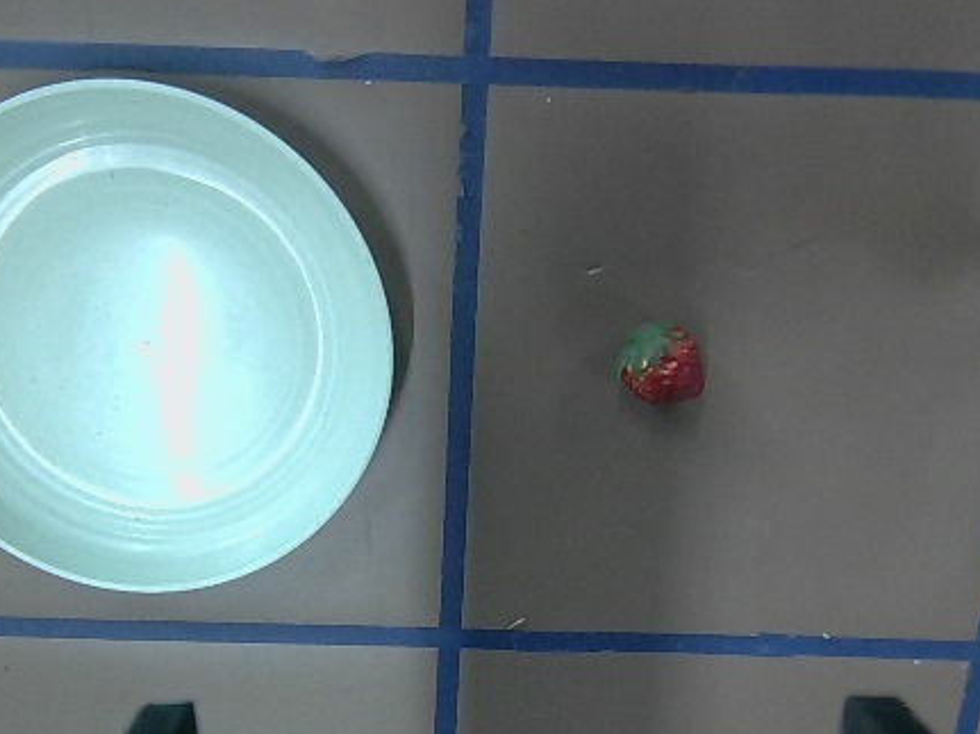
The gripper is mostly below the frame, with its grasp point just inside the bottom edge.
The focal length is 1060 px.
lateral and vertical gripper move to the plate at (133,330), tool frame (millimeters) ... 141 to the left / 35 up
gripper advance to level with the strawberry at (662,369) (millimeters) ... 262
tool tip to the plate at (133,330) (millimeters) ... 311
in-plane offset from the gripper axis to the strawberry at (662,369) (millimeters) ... 68 to the right / 22 up
